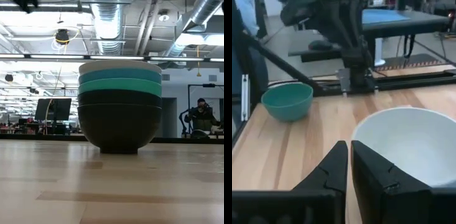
Question: distance from camera to pixel column 380, row 89? Use centimetres. No need to be exact.
Answer: about 71 cm

Question: Straight-line distance, pixel column 380, row 89 to pixel column 282, row 81? Use centimetres. No need to be exact.
Answer: about 37 cm

Question: Camera-wise, pixel column 282, row 81 or pixel column 373, row 10, which is closer?
Answer: pixel column 282, row 81

Question: Range to pixel column 343, row 166? Use centimetres. No need to be exact.
Answer: about 7 cm

Question: Is pixel column 419, row 56 or pixel column 325, row 57 the nearer one?
Answer: pixel column 325, row 57

Question: What distance is pixel column 371, row 37 from the camera at? Use centimetres. No need to be exact.
Answer: about 97 cm

Question: distance pixel column 373, row 10 and pixel column 371, row 37
Use centimetres. No need to be exact.
Answer: about 46 cm

